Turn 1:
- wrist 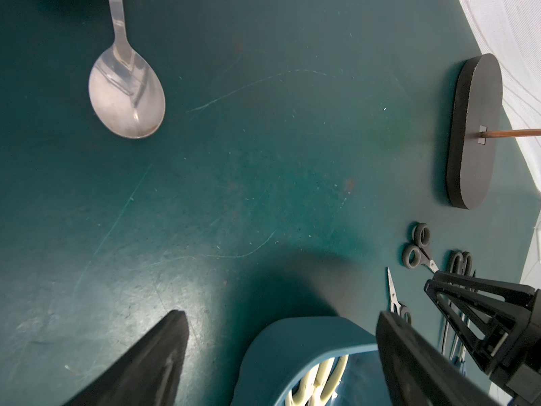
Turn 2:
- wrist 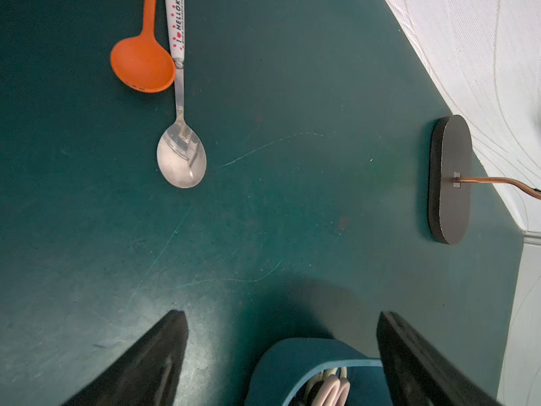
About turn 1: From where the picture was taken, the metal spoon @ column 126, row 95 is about 0.124 m away.
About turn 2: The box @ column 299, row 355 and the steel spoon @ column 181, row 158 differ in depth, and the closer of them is the steel spoon.
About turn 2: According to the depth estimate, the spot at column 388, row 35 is 0.317 m from the camera.
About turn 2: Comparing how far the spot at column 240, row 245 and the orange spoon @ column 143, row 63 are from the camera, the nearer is the orange spoon @ column 143, row 63.
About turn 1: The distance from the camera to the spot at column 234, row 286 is 0.191 m.
